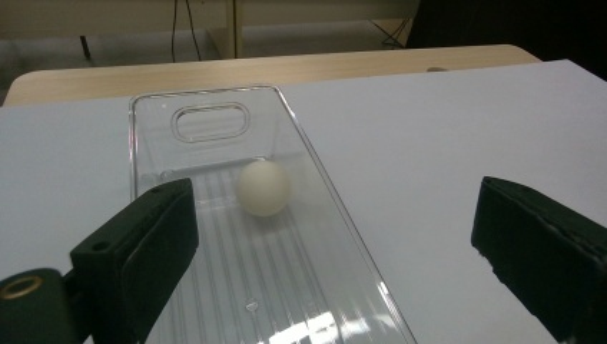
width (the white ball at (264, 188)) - 38 millimeters.
